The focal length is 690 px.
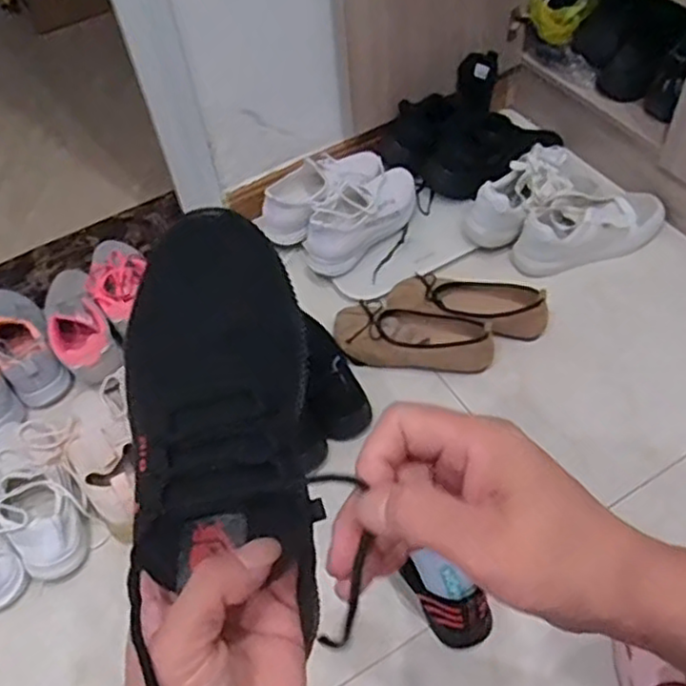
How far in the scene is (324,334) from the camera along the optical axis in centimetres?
103.8

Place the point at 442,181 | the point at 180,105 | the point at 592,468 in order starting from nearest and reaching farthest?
the point at 592,468
the point at 180,105
the point at 442,181

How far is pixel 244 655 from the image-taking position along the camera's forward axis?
0.912ft

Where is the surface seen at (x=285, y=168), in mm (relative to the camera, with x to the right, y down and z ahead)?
(-101, -306, 1210)

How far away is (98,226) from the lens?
1290 mm

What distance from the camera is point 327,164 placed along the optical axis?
119.5 cm

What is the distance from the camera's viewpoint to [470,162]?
1.174m

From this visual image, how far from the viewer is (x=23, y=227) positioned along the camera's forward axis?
1296mm

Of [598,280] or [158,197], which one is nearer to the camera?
[598,280]

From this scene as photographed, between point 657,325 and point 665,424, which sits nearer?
point 665,424

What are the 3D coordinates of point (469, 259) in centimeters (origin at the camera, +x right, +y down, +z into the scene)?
(20.5, -13.5, 112.5)

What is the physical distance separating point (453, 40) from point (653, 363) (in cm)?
64.0

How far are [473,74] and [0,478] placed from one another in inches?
38.91

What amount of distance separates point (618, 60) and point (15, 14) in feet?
4.962

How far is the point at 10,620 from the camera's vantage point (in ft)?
2.856

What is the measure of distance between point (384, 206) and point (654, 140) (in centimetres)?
44.8

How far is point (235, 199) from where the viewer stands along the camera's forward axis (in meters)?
1.197

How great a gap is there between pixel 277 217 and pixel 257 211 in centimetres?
7.7

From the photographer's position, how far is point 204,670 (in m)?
0.247

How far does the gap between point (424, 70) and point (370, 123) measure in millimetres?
131

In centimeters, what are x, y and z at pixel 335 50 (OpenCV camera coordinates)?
(-1.1, -46.4, 109.6)

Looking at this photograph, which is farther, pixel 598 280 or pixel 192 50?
pixel 598 280

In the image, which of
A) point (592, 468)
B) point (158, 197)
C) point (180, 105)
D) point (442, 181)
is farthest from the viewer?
point (158, 197)
